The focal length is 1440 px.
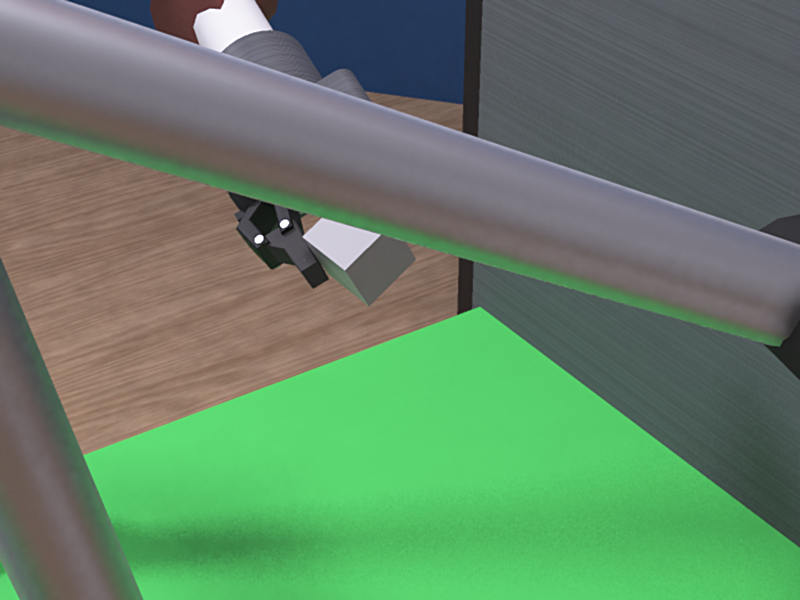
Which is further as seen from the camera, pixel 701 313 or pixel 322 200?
pixel 701 313

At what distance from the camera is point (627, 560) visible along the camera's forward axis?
1.05m

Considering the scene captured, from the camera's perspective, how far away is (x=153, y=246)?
3021 mm

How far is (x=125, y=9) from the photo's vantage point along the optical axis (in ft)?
12.38

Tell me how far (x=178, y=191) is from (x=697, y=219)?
105.72 inches

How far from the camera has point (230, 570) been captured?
1040 millimetres

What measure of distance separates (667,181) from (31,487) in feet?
2.04

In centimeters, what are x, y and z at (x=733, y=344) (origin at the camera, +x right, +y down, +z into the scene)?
(24.4, 3.3, 105.5)

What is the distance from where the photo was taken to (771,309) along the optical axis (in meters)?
0.64

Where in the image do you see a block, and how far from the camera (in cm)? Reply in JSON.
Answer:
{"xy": [359, 257], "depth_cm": 69.1}

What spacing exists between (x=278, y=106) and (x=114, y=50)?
63mm

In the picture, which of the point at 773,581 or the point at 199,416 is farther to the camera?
the point at 199,416

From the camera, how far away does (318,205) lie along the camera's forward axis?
0.55 metres

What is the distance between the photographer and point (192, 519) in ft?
3.56

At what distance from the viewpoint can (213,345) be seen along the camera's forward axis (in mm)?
2711

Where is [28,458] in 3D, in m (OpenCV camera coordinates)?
(-0.146, 0.062, 0.564)

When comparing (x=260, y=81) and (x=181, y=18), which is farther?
(x=181, y=18)

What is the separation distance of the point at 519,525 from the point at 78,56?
674 mm
